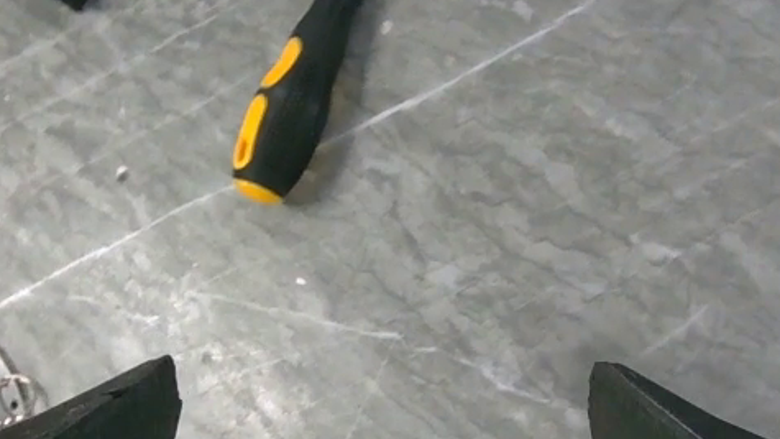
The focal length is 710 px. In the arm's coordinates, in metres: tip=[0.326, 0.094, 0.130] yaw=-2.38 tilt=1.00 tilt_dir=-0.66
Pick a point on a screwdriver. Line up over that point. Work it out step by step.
Screwdriver: at (288, 109)
Where the gripper would land: (474, 377)
Gap right in the picture ~ -0.062 m
Gap up in the picture ~ 0.098 m
Picture right, in the arm's axes = (cos(yaw), sin(yaw)) = (cos(-2.38), sin(-2.38)) = (-0.724, -0.690)
Picture up, in the arm's axes = (-sin(yaw), cos(yaw)) = (0.690, -0.724)
Move = gap right * picture right + gap up * picture up = -0.062 * (-0.724, -0.690) + 0.098 * (0.690, -0.724) = (0.113, -0.028) m
Goal = tip + move = (0.326, 0.094) + (0.113, -0.028) = (0.439, 0.066) m
Length of the move = sqrt(0.113**2 + (-0.028)**2) = 0.116 m
Already lined up (within 0.02 m)? 0.116 >= 0.02, so no
